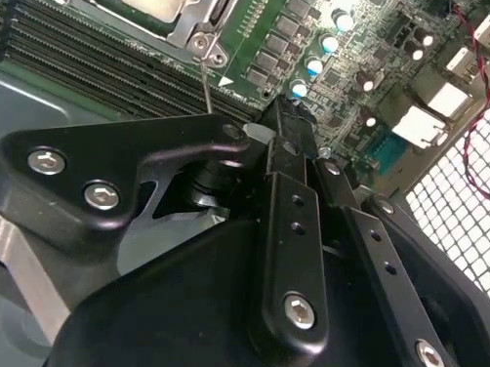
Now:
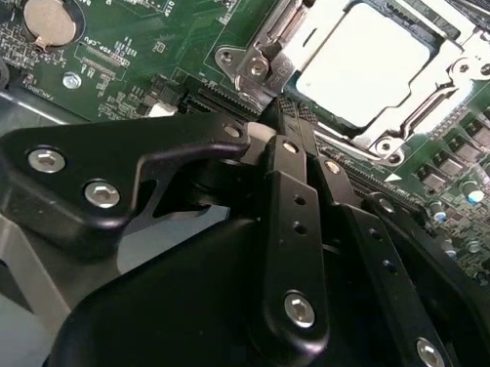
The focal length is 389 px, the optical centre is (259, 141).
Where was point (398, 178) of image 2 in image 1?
[230, 81]
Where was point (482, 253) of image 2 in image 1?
[337, 161]
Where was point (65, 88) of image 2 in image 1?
out of view
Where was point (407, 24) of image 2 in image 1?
out of view
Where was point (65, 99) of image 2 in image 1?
out of view
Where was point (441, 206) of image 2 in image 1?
hidden
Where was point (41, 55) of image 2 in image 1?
out of view
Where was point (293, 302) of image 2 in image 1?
on the gripper
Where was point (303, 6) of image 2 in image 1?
out of view
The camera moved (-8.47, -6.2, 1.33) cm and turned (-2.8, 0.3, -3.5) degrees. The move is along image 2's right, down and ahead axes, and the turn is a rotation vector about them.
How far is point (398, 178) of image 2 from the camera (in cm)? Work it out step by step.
Match in image 1: (230, 81)
Lens distortion: small
Corrected for the turn = (230, 81) rotated by (2.8, -0.3, 3.5) degrees = (232, 60)
Parallax in x = 232 − 398 = -166 px
Pixels from centre = 232 − 259 = -27 px
Depth = (focal length × move right − pixels from centre × move ahead) ÷ parallax = (389 × (-8.47) − (-27) × 1.33) ÷ (-166) = (-3294.83 − (-35.91)) ÷ (-166) = -3258.92 ÷ (-166) = 19.6 cm
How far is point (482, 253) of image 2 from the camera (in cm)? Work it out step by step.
Match in image 1: (337, 161)
Lens distortion: small
Corrected for the turn = (337, 161) rotated by (2.8, -0.3, 3.5) degrees = (334, 147)
Parallax in x = 334 − 482 = -148 px
Pixels from centre = 334 − 259 = 75 px
Depth = (focal length × move right − pixels from centre × move ahead) ÷ parallax = (389 × (-8.47) − 75 × 1.33) ÷ (-148) = (-3294.83 − 99.75) ÷ (-148) = -3394.58 ÷ (-148) = 22.9 cm
